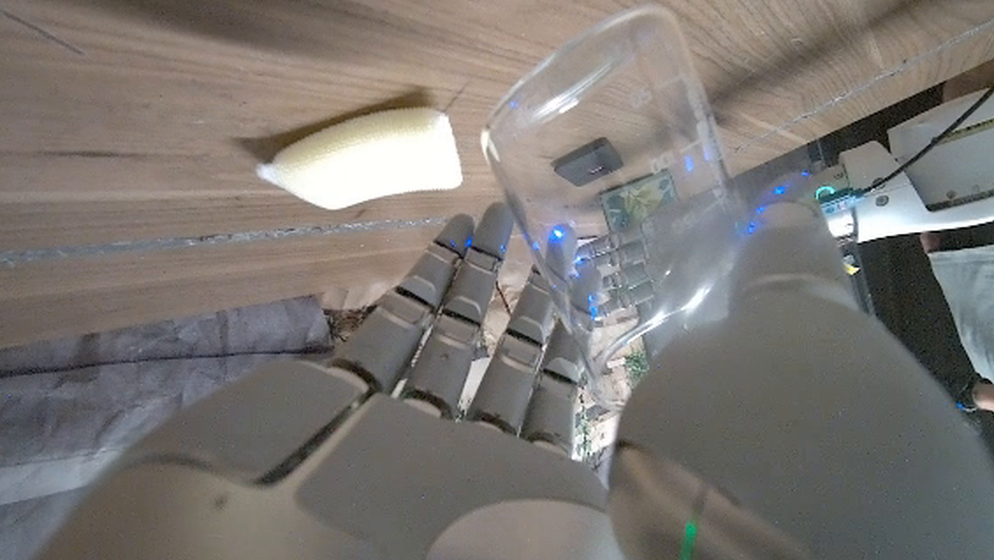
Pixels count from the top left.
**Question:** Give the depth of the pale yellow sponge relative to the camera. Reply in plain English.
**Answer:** About 217 millimetres from the camera.

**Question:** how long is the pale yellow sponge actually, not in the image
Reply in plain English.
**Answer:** around 104 millimetres

